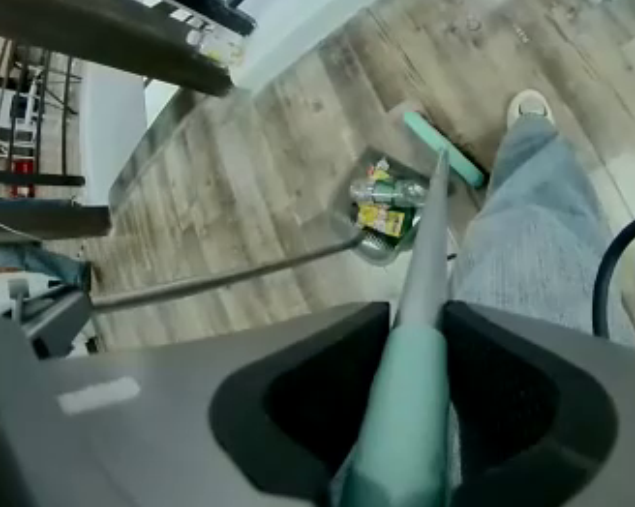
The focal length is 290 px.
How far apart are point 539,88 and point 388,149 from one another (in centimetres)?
40.7

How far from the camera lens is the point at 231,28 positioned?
2.472ft

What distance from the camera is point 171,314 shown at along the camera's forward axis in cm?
147.9

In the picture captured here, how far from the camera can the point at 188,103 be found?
1.172m

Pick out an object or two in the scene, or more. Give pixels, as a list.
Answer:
- slim teal broom handle [417,316]

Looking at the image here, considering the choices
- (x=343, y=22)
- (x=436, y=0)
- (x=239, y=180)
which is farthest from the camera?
(x=239, y=180)

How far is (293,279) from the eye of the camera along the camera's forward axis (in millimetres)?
963

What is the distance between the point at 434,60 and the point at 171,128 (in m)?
1.182

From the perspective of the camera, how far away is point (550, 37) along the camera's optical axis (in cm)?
39.6

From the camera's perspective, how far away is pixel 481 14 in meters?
0.476

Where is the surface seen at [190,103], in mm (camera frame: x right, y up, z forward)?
(-570, 585, 1162)

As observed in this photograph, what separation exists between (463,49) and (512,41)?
124 mm

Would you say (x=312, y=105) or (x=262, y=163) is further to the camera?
(x=262, y=163)

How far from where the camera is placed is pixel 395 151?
68.6cm

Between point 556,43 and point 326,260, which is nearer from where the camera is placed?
point 556,43

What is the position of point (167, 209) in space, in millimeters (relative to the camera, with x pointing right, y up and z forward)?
(-681, 164, 1351)

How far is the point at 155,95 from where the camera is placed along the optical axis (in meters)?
2.270

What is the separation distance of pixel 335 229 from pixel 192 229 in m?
0.693
